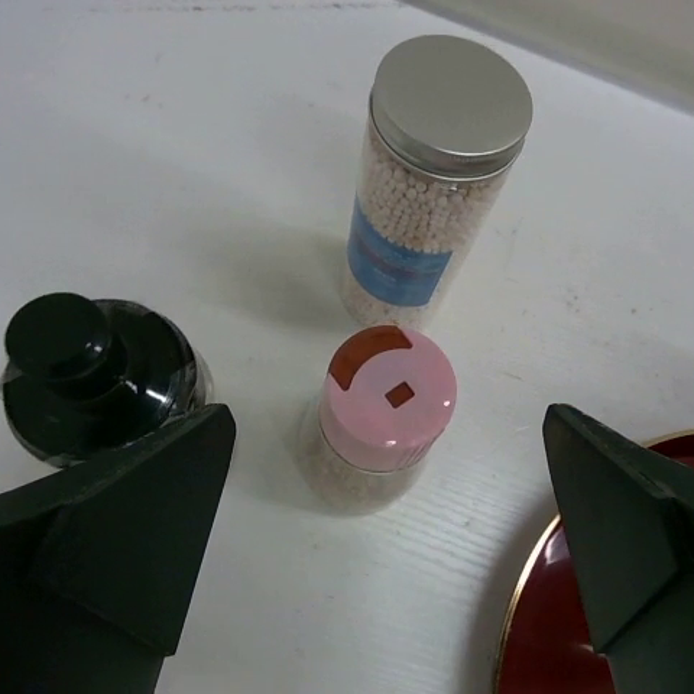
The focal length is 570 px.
Relative to my fingertips, how far to the side is the dark red round tray at pixel x=548, y=657? Measure in inches. Tell me briefly.
=> Just about 2.9 inches to the right.
How far must I push the gripper forward so the fingertips line up with the pink-capped jar at pixel x=378, y=415? Measure in inches. Tell me briefly.
=> It's 0.9 inches.
Along the approach vector, what's the offset from the TCP to the small black-capped spice jar at pixel x=101, y=369? Measure in inches. Tell me briefly.
=> 0.5 inches in the pointing direction.
distance left right from fingers to the small black-capped spice jar at pixel x=101, y=369? Measure in inches. Tell me briefly.
=> Something like 3.1 inches to the left.
